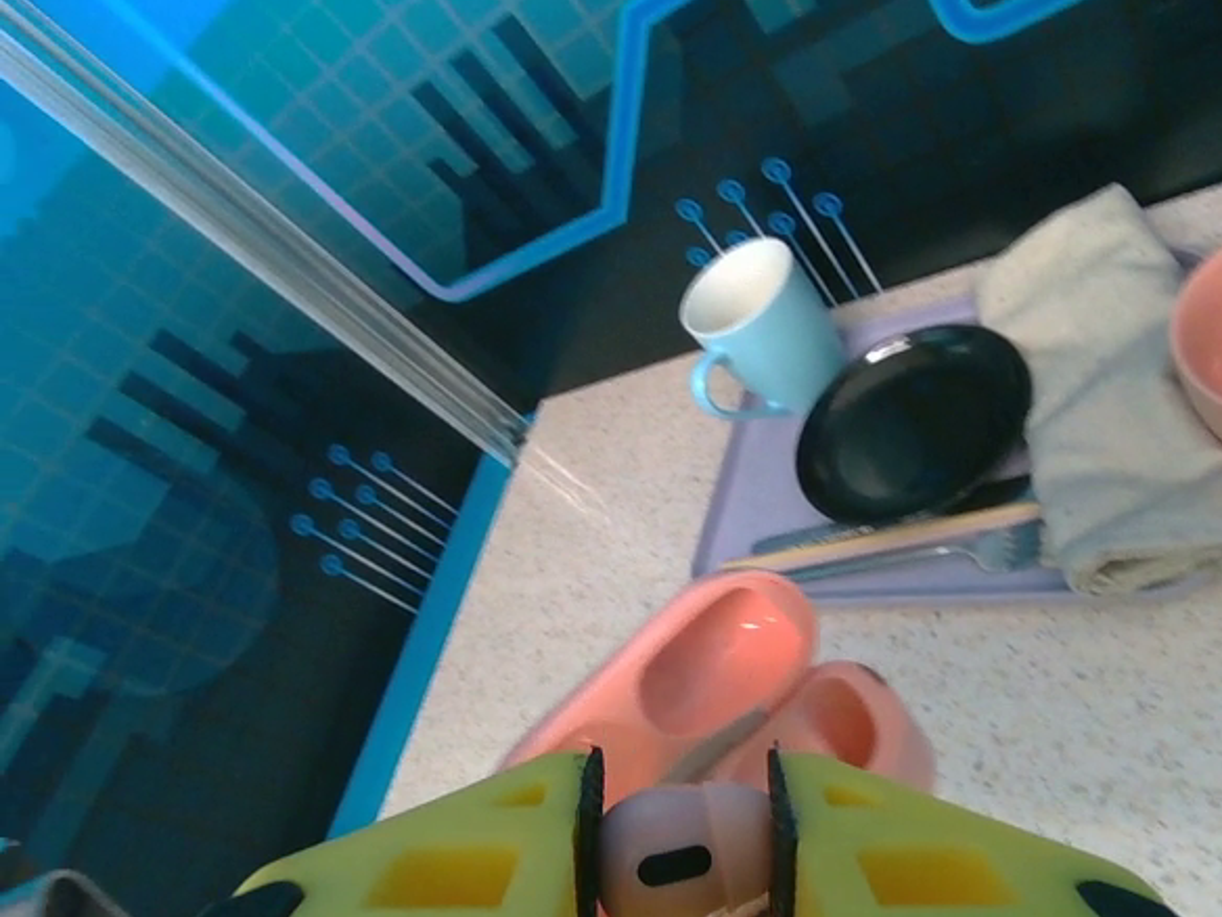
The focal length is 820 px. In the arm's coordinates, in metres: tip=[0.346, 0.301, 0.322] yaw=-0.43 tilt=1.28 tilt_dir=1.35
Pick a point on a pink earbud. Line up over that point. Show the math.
Pink earbud: at (674, 863)
Spot straight below the gripper: (684, 798)
Error right in the picture ~ 0.003 m
Error up in the picture ~ -0.010 m
Picture right, in the arm's axes = (cos(yaw), sin(yaw)) = (cos(-0.43), sin(-0.43)) = (0.909, -0.417)
Picture up, in the arm's axes = (-sin(yaw), cos(yaw)) = (0.417, 0.909)
Move = error right * picture right + error up * picture up = 0.003 * (0.909, -0.417) + (-0.010) * (0.417, 0.909) = (-0.001, -0.010) m
New position = tip + move = (0.346, 0.301) + (-0.001, -0.010) = (0.345, 0.291) m
Length of the move = sqrt((-0.001)**2 + (-0.010)**2) = 0.010 m
Already lined up (within 0.02 m)? 0.010 < 0.02, so yes
